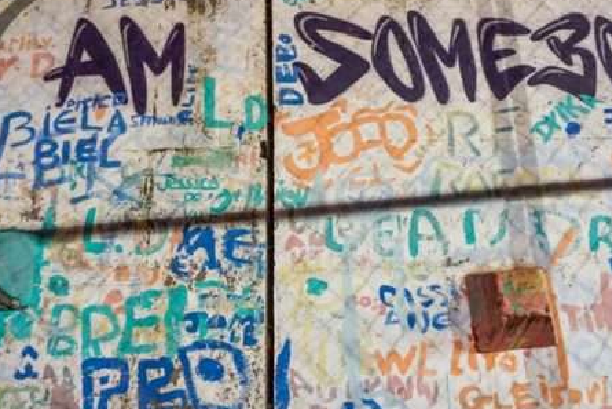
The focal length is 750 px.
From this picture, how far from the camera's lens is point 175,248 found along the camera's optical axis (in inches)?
147

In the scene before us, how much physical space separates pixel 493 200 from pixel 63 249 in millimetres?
2157

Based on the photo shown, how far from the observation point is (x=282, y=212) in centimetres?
375

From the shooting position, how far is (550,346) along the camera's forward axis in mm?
3505

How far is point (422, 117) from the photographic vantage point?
3.89m

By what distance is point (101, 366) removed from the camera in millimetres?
3591

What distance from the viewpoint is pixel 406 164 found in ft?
12.5

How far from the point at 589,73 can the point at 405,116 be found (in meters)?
1.03

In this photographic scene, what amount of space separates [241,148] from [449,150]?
107 cm

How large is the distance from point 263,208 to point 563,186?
1527mm

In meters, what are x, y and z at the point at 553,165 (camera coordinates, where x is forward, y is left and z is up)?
(3.79, -1.28, 0.20)

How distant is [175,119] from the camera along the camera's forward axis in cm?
396

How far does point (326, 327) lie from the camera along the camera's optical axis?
11.7ft

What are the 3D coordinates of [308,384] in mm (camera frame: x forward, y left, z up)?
(3506, -15, -837)

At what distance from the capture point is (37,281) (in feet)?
12.2

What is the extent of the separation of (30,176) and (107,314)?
0.86 meters

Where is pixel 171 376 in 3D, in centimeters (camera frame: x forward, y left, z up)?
(355, 62, -80)

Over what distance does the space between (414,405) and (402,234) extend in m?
0.82
